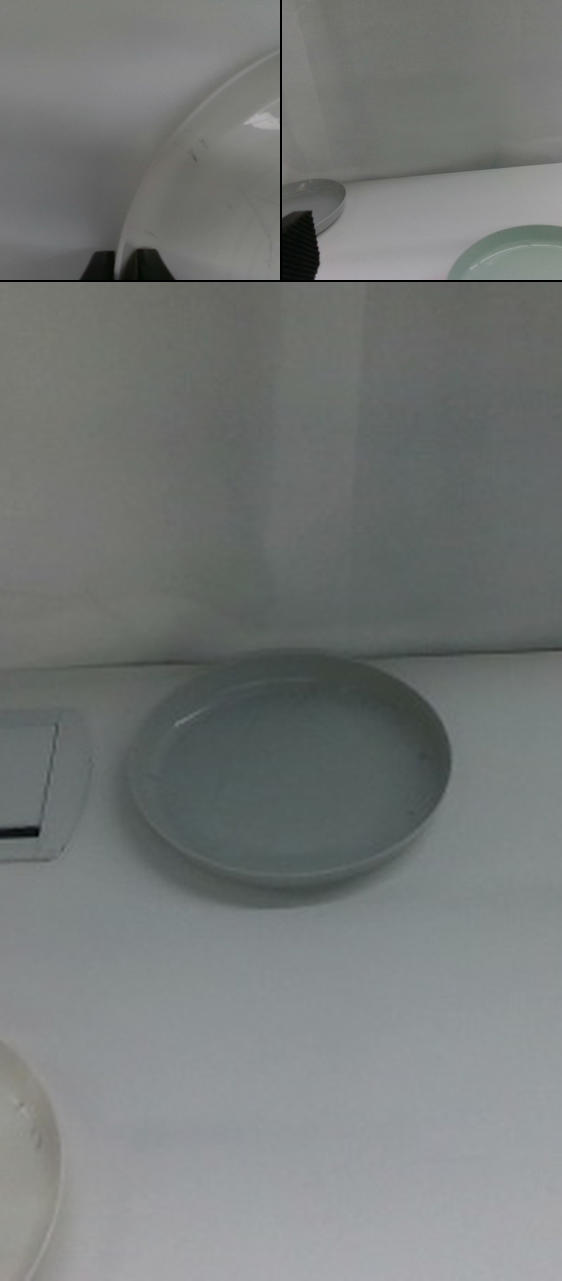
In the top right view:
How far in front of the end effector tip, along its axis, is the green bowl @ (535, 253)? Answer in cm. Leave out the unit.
23.0

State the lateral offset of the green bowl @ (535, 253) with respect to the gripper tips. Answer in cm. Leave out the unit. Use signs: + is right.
9.1

